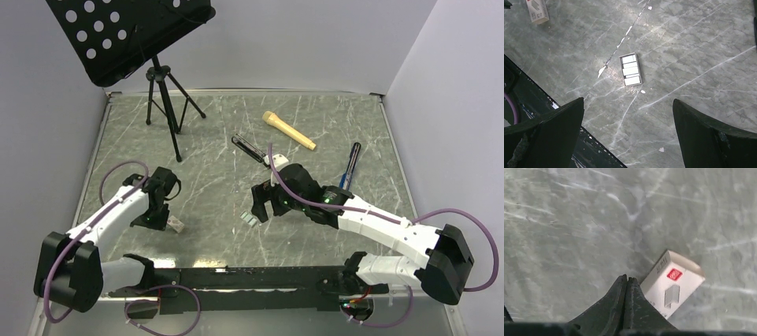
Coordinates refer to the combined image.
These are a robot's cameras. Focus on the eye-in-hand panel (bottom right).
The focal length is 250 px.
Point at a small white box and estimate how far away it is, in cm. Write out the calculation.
Position in the image: (672, 283)
Edges: (654, 265), (688, 297)
Apparent size = √((688 - 654)² + (297 - 265)²) = 47 px
True size ≈ 3.4 cm
Depth = focal length × true size / apparent size = 250 × 3.4 / 47 = 18.1 cm
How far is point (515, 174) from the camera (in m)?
0.152
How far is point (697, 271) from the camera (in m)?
0.177
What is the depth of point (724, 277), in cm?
19.3
